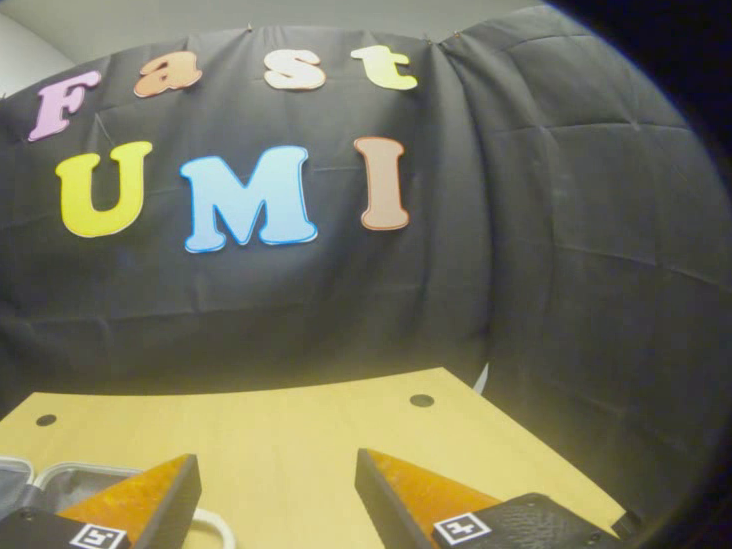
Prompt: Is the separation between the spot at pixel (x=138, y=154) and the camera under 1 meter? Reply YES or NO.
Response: YES

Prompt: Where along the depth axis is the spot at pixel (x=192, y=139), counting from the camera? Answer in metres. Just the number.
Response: 0.692

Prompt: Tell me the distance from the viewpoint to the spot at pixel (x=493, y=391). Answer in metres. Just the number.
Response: 0.869

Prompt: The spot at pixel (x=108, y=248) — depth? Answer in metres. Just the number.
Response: 0.624

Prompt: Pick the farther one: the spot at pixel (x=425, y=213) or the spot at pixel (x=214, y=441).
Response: spot at pixel (x=425, y=213)

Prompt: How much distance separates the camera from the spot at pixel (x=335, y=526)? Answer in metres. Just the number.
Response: 0.274

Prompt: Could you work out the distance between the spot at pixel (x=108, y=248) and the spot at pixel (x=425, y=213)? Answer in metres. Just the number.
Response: 0.866

